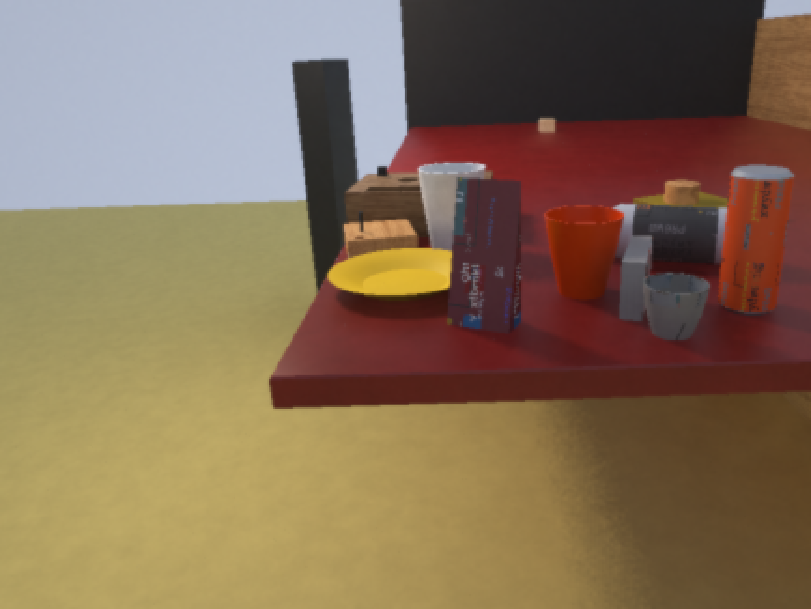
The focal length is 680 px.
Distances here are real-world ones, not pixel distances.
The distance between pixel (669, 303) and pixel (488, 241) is 16.8 cm.
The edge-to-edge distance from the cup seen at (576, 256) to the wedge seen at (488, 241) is 6.5 cm.
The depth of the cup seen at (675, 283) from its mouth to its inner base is 4.3 cm.
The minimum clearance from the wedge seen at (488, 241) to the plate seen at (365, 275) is 2.6 cm.
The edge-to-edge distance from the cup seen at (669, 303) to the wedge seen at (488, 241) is 10.9 cm.
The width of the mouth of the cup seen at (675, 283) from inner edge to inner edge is 5.4 cm.
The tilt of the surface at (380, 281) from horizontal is 2°.
